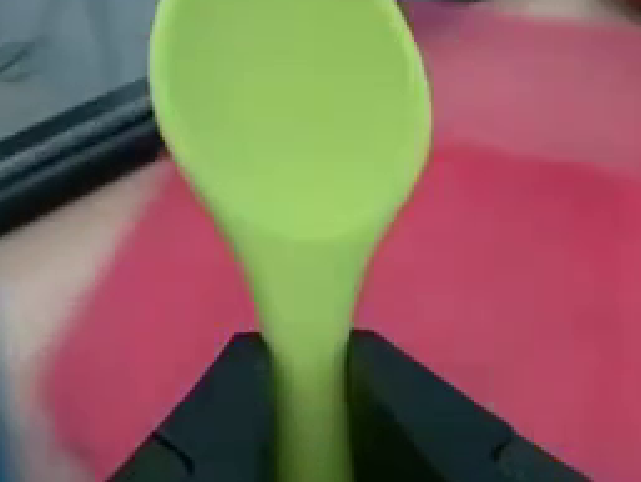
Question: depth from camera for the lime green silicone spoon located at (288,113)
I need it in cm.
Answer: About 11.2 centimetres

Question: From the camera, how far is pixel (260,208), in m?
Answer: About 0.106 metres

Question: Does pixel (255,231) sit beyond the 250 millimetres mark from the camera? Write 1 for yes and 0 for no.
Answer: 0

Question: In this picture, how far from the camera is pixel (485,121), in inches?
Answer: About 15.6 inches

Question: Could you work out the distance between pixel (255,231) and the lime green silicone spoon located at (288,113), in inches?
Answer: About 0.7 inches

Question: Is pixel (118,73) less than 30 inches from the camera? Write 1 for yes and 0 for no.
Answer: 0

